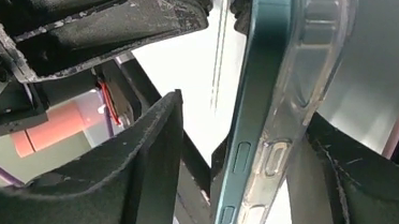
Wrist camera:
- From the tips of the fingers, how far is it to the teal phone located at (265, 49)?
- 7.5 centimetres
